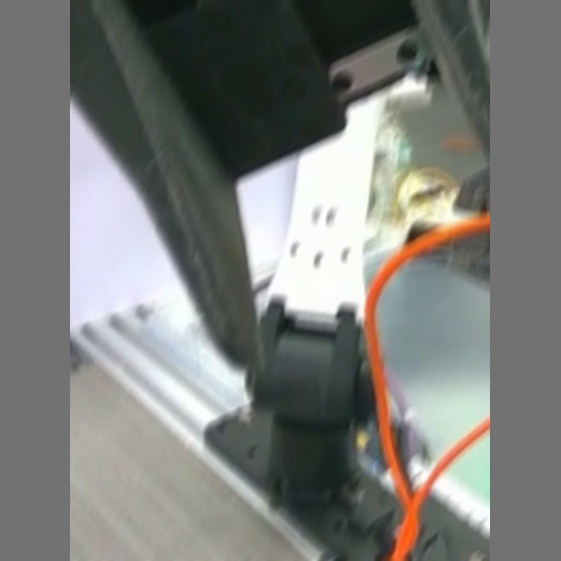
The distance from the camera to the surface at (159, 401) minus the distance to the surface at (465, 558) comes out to 16.4 cm.
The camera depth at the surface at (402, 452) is 65.9 cm.
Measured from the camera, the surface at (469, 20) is 16.4 cm away.
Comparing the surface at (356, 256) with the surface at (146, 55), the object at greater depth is the surface at (356, 256).
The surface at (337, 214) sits 55.1 cm from the camera.
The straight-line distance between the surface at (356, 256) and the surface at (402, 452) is 19.3 cm.
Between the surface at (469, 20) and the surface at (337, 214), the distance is 38.7 cm.
